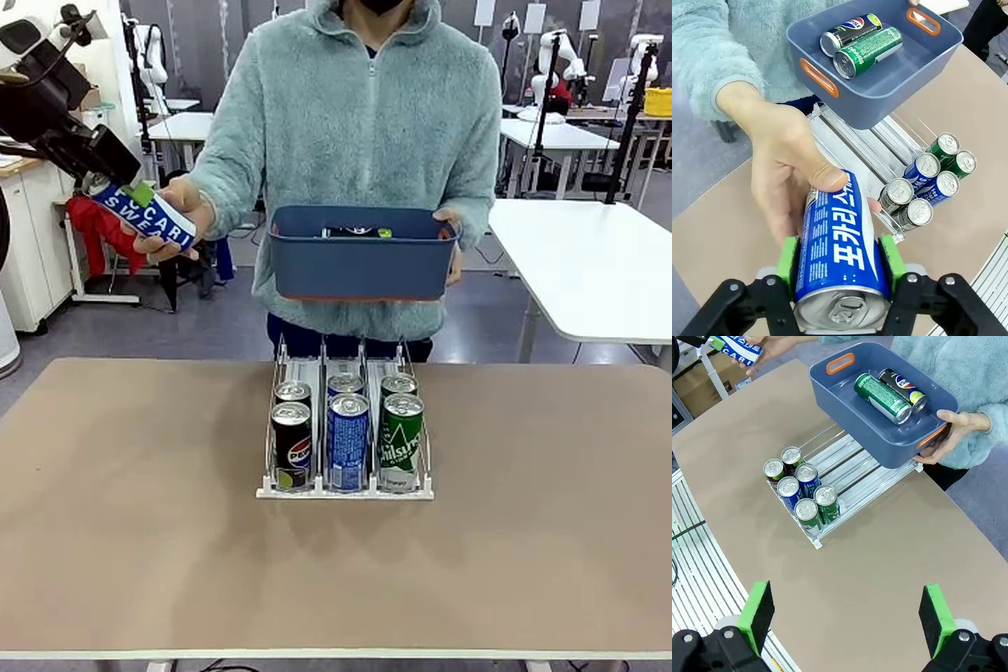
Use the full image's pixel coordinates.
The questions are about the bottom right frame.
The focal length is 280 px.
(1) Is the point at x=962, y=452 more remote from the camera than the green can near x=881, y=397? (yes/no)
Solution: Yes.
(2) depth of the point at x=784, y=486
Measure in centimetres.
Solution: 62.5
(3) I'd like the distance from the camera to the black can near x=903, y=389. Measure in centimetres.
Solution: 54.4
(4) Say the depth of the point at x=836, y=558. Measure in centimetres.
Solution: 70.0
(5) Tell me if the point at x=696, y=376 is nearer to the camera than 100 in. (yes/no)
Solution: Yes.
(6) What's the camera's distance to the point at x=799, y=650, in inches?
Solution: 24.2
